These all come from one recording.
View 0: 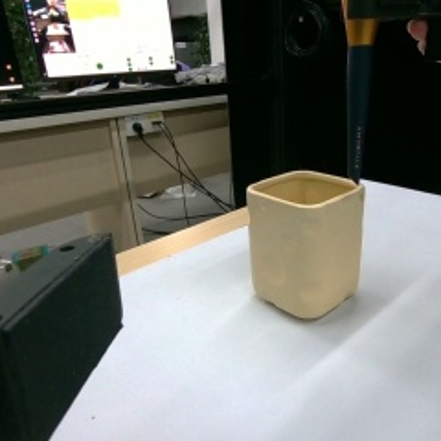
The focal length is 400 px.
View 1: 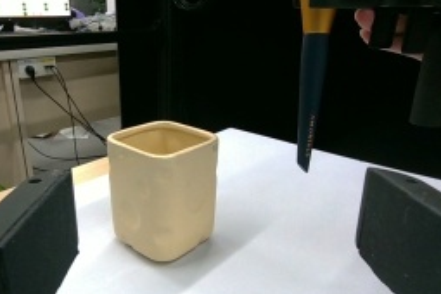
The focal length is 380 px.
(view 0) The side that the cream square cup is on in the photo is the right.
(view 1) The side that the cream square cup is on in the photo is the left.
